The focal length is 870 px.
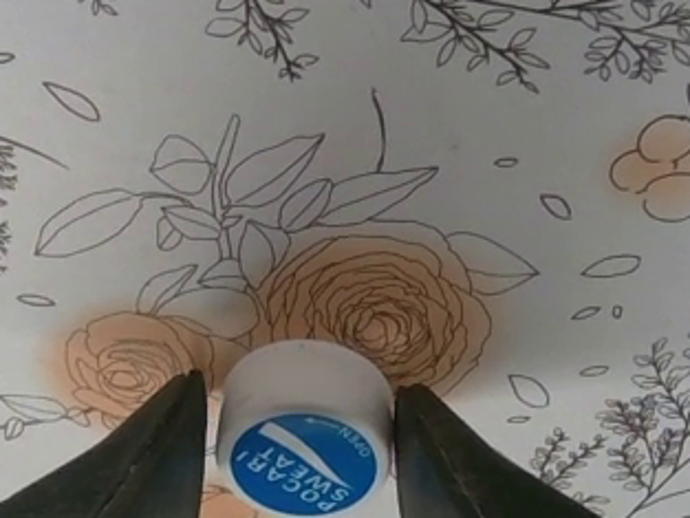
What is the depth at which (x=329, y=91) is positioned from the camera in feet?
0.401

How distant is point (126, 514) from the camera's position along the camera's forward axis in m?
0.085

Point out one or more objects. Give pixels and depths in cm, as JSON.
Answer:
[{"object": "floral-patterned table", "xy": [591, 25], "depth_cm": 11.7}]

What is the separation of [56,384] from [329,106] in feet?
0.238

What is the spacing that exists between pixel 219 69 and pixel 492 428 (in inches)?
3.19

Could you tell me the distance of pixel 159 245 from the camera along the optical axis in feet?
0.448

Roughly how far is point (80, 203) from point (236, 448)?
0.147 ft

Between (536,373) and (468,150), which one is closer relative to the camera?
(468,150)

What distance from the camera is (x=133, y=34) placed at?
0.118 m

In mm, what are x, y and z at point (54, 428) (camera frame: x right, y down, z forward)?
(-55, 32, 159)

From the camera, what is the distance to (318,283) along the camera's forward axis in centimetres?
14.0

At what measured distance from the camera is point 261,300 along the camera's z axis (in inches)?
5.60

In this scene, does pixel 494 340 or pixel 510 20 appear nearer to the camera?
pixel 510 20

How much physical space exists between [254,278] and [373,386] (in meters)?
0.026

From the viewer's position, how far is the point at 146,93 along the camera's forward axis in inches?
4.82

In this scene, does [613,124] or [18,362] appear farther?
[18,362]

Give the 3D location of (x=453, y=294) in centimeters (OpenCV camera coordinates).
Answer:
(1.7, 0.6, 14.1)

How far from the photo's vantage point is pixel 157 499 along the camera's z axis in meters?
0.098
